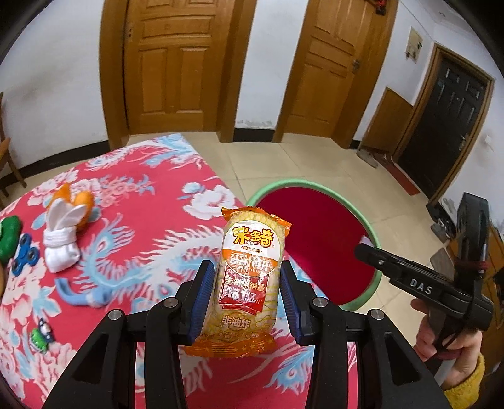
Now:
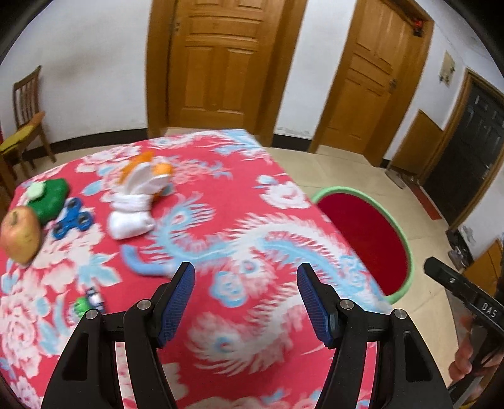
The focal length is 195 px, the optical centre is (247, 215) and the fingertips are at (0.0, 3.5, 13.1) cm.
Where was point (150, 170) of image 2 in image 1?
[68, 204]
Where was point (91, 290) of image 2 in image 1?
[41, 321]
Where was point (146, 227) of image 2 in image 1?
[73, 259]
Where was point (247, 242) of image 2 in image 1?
[163, 264]
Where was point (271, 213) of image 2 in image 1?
[192, 227]
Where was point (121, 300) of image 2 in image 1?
[63, 329]
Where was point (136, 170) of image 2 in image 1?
[52, 207]
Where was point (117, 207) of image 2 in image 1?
[46, 244]
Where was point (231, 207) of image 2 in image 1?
[151, 225]
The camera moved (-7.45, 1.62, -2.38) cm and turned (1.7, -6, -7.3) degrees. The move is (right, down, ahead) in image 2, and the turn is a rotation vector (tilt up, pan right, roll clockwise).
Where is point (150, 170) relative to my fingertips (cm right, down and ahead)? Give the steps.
Match in image 1: (68, 204)
Lens distortion: too large to triangulate
Depth by eye: about 18.1 cm
Right of the camera: about -10.1 cm
Down from the camera: about -4.6 cm
Offset = (right, down, depth) - fingertips = (-10.1, -4.6, 18.1) - (0.0, 3.5, 13.1) = (-10.1, -8.1, 5.0) cm
Between the fingers? no
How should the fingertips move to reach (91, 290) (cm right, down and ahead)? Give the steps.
Match in image 1: (41, 321)
Lens distortion: too large to triangulate
Depth by eye: about 13.5 cm
Right of the camera: about -15.4 cm
Down from the camera: about 7.4 cm
Offset = (right, down, depth) - fingertips = (-15.4, 7.4, 13.5) - (0.0, 3.5, 13.1) = (-15.4, 3.9, 0.4) cm
Between the fingers? no
